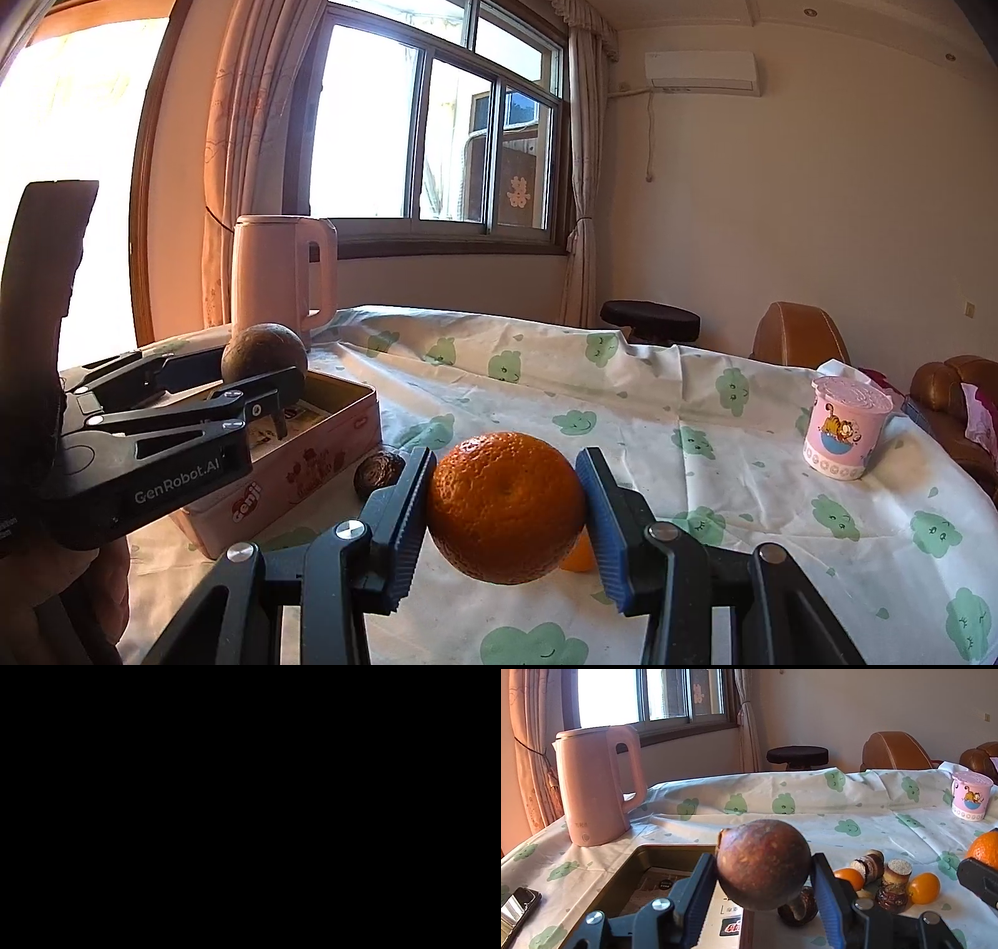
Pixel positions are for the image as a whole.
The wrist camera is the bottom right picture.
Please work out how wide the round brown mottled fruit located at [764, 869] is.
4.5 centimeters, roughly.

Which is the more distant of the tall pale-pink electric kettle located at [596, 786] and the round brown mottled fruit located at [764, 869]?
The tall pale-pink electric kettle.

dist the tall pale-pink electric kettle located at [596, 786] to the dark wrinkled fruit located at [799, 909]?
That's roughly 39.7 centimeters.

